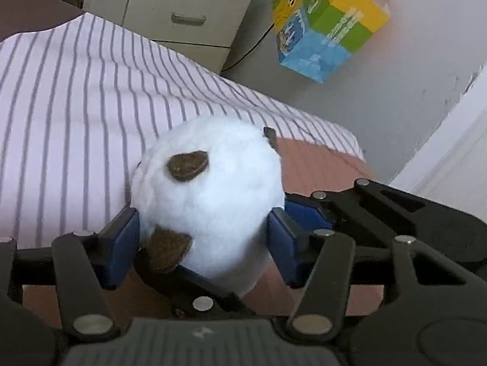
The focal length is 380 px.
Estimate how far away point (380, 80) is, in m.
0.61
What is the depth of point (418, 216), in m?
0.15
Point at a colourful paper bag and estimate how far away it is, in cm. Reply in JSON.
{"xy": [331, 19], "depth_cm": 57.8}
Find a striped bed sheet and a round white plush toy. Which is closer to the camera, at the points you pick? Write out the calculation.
Striped bed sheet: at (20, 130), depth ≈ 21.5 cm
Round white plush toy: at (216, 190), depth ≈ 13.8 cm
Compare the depths: 13.8 < 21.5
Answer: round white plush toy
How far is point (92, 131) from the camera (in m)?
0.24
